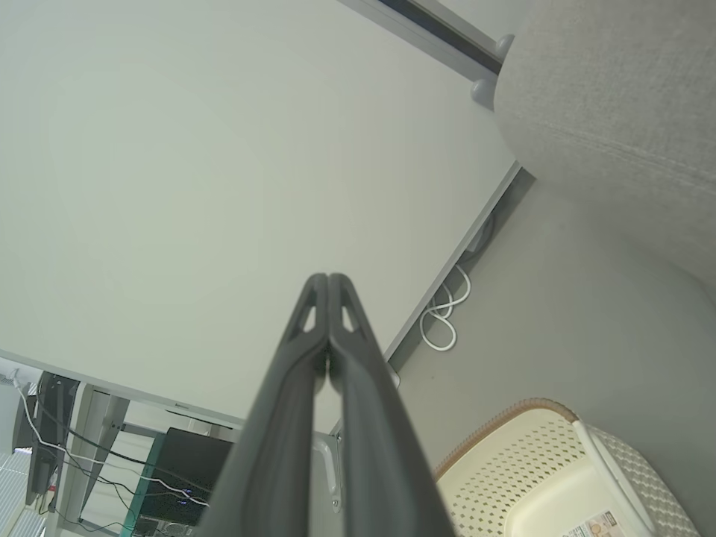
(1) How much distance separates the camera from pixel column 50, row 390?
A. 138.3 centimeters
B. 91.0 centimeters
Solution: B.
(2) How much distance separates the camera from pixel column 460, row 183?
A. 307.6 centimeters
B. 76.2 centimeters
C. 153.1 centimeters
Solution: B.
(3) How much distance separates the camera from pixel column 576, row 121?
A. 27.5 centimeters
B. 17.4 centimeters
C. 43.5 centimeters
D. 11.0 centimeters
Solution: A.
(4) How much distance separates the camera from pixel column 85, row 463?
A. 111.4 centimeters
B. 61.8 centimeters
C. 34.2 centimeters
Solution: A.
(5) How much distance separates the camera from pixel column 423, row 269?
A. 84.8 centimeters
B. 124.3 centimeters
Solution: A.
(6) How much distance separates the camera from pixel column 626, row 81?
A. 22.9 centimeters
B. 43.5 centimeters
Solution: A.
